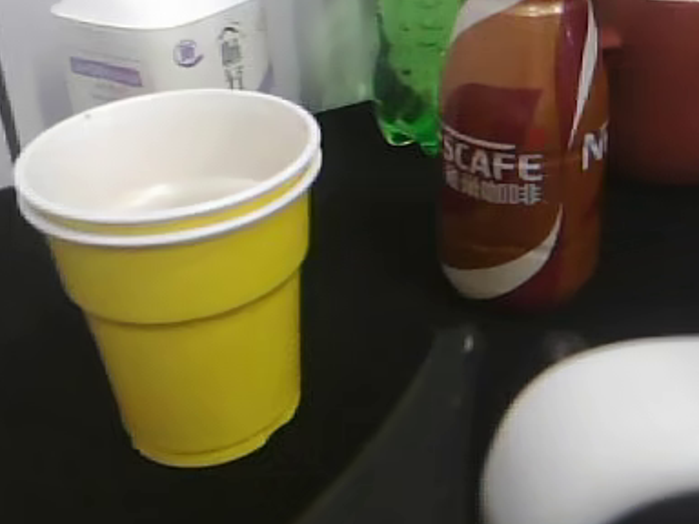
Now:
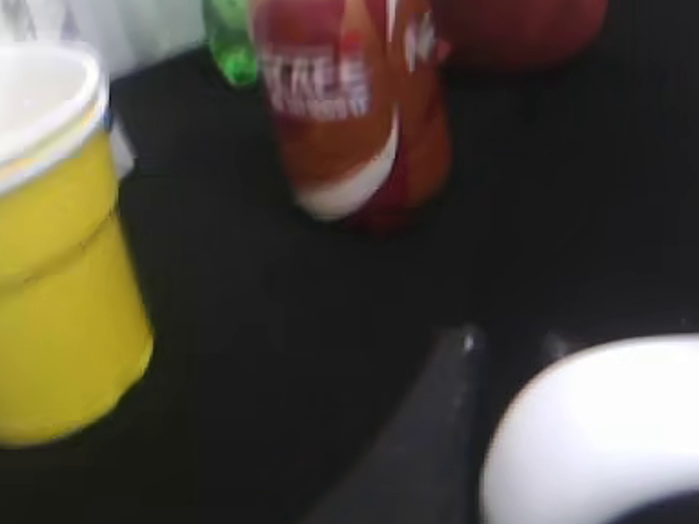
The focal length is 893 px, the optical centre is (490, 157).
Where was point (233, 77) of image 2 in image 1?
[391, 137]
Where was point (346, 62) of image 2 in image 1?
[527, 153]
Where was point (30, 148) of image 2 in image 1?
[255, 195]
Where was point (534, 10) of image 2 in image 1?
[697, 124]
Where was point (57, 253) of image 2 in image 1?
[251, 294]
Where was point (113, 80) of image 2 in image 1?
hidden
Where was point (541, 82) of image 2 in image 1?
[691, 196]
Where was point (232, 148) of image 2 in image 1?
[386, 208]
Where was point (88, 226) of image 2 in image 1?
[281, 273]
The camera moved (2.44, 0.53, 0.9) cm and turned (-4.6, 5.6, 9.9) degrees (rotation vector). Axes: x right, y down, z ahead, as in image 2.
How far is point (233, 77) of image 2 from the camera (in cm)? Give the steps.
In image 1: (391, 137)
Lens distortion: small
With the camera's turn undone = (391, 137) rotated by (4.6, -5.6, -9.9) degrees = (293, 90)
Parallax in x = 293 − 233 = 60 px
Pixels from centre = 293 − 490 = -197 px
Depth = (focal length × move right − pixels from centre × move ahead) / parallax = (893 × 2.44 − (-197) × 0.9) / 60 = (2178.92 − (-177.3)) / 60 = 2356.22 / 60 = 39.3 cm
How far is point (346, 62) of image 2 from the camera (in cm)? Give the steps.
In image 1: (527, 153)
Lens distortion: small
With the camera's turn undone = (527, 153) rotated by (4.6, -5.6, -9.9) degrees = (433, 83)
Parallax in x = 433 − 346 = 87 px
Pixels from centre = 433 − 490 = -57 px
Depth = (focal length × move right − pixels from centre × move ahead) / parallax = (893 × 2.44 − (-57) × 0.9) / 87 = (2178.92 − (-51.3)) / 87 = 2230.22 / 87 = 25.6 cm
